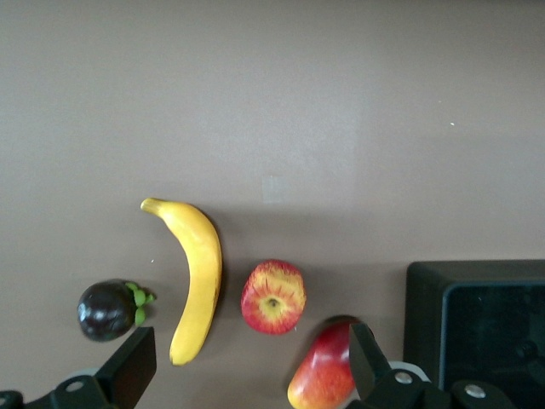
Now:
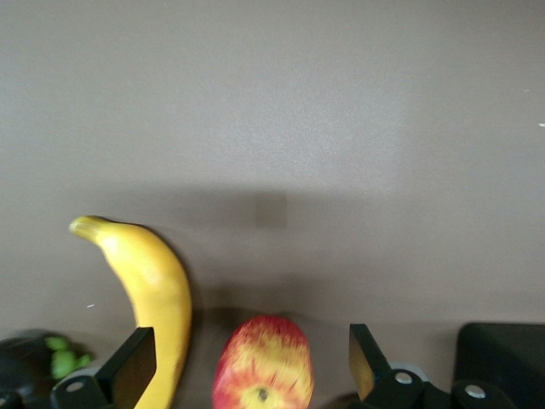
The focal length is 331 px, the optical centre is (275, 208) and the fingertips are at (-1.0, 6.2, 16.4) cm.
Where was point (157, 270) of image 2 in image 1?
[200, 230]
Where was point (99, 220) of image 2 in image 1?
[159, 200]
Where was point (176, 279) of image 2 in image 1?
[213, 236]
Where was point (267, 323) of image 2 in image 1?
[274, 263]
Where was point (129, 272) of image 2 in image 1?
[182, 231]
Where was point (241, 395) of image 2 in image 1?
[259, 303]
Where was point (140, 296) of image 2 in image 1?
[189, 246]
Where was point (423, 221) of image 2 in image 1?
[377, 193]
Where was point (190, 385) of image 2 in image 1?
[223, 314]
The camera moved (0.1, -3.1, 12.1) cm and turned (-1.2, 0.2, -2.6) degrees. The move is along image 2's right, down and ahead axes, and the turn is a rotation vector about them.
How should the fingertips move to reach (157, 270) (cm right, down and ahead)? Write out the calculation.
In image 1: (200, 230)
Lens distortion: small
Without the rotation = (200, 230) rotated by (1.2, -0.2, 2.6) degrees = (198, 220)
Shift in y = 220 - 270 = -50 px
Pixels from centre = 220 - 208 = 12 px
Depth = (focal length × move down - pixels from centre × move ahead) / shift = (331 × (-3.1) - 12 × 12.1) / (-50) = (-1026.1 - 145.2) / (-50) = -1171.3 / (-50) = 23.4 cm
Right of the camera = (x - centre x) × depth / focal length = (157 - 275) × 23.4 / 331 = -8.3 cm
Down from the camera = (y - centre y) × depth / focal length = (270 - 208) × 23.4 / 331 = 4.4 cm
Offset = (right, down, depth) - fingertips = (-8.3, 4.4, 23.4) - (-1.0, 6.2, 16.4) = (-7.3, -1.8, 7.0) cm
Between the fingers? no
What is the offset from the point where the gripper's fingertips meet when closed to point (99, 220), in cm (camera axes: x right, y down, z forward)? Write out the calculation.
In image 1: (159, 200)
Lens distortion: small
Without the rotation = (159, 200) rotated by (1.2, -0.2, 2.6) degrees = (158, 188)
Shift in x = 158 - 99 = 59 px
Pixels from centre = 158 - 275 = -117 px
Depth = (focal length × move right - pixels from centre × move ahead) / shift = (331 × 0.1 - (-117) × 12.1) / 59 = (33.1 - (-1415.7)) / 59 = 1448.8 / 59 = 24.6 cm
Right of the camera = (x - centre x) × depth / focal length = (99 - 275) × 24.6 / 331 = -13.1 cm
Down from the camera = (y - centre y) × depth / focal length = (220 - 208) × 24.6 / 331 = 0.9 cm
Offset = (right, down, depth) - fingertips = (-13.1, 0.9, 24.6) - (-1.0, 6.2, 16.4) = (-12.1, -5.3, 8.2) cm
Between the fingers? no
